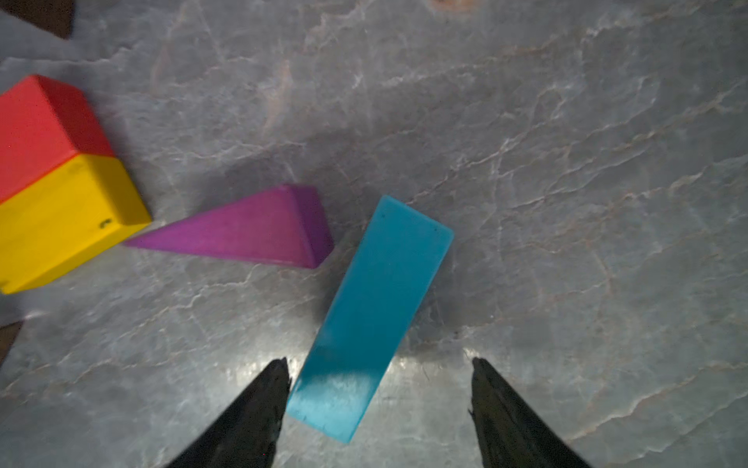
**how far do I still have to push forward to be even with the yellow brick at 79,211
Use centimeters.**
About 2.6 centimeters.

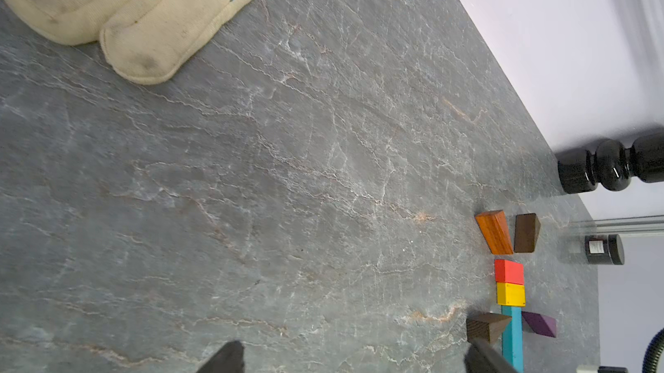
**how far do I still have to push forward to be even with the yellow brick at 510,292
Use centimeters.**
About 23.3 centimeters.

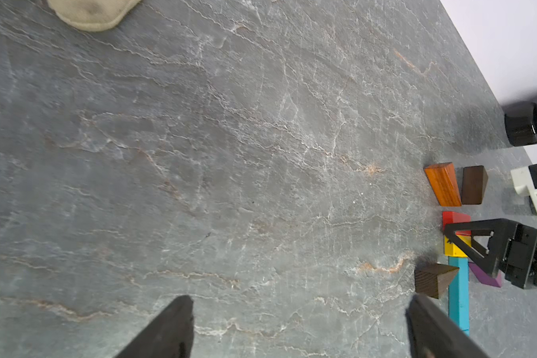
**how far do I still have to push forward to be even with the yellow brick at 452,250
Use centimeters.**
About 22.0 centimeters.

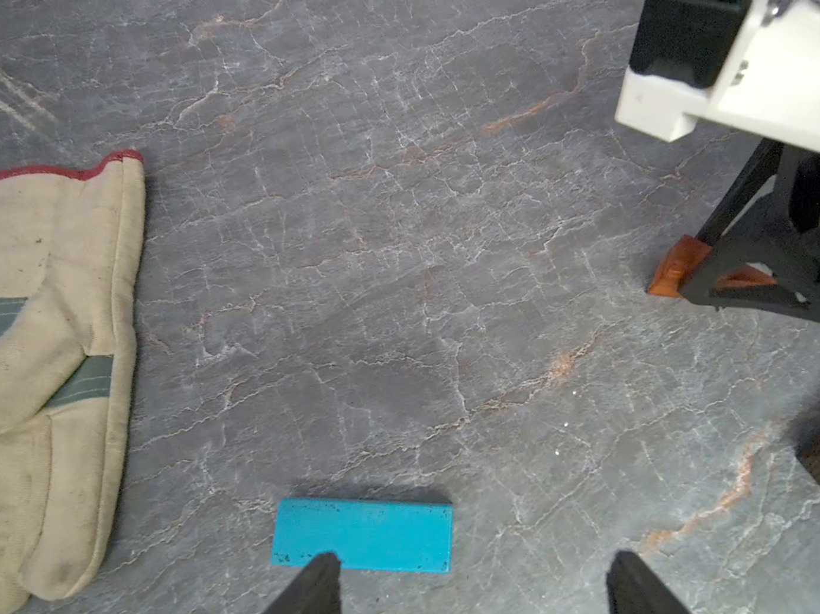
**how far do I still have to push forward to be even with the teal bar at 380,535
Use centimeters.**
About 7.8 centimeters.

